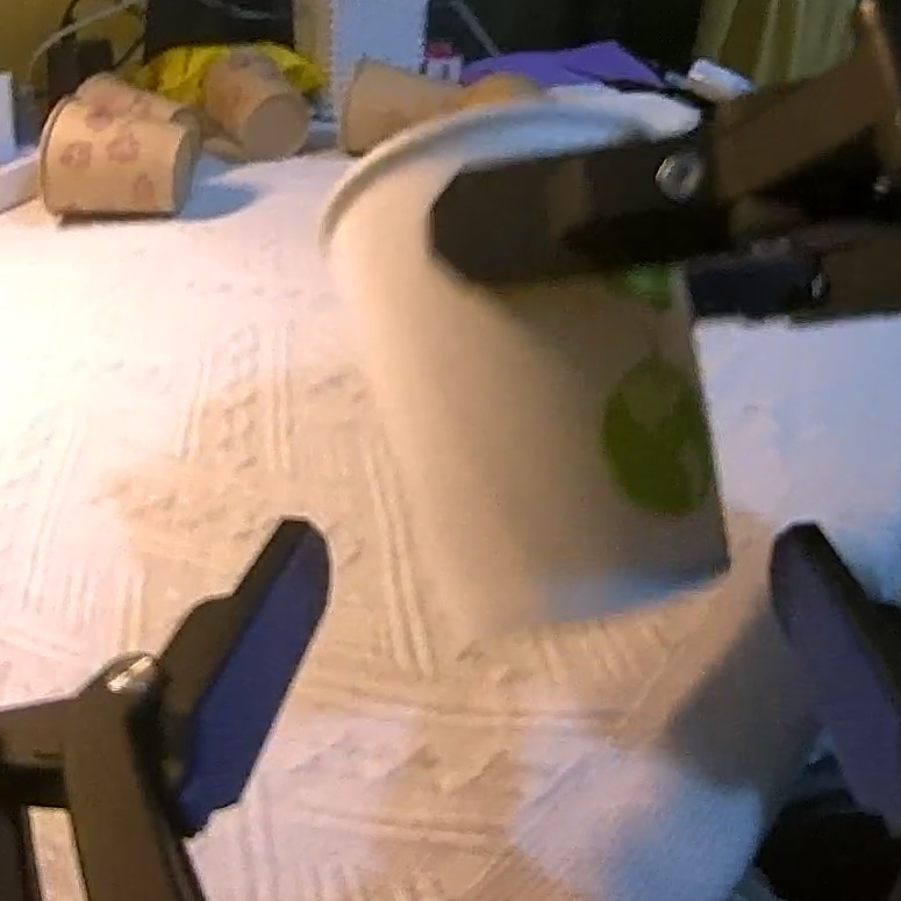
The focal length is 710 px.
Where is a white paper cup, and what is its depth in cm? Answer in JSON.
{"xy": [545, 424], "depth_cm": 10.0}
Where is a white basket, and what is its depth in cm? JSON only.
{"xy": [351, 26], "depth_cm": 53.8}
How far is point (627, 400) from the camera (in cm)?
10.2
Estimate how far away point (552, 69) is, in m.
0.660
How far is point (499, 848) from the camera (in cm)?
12.0
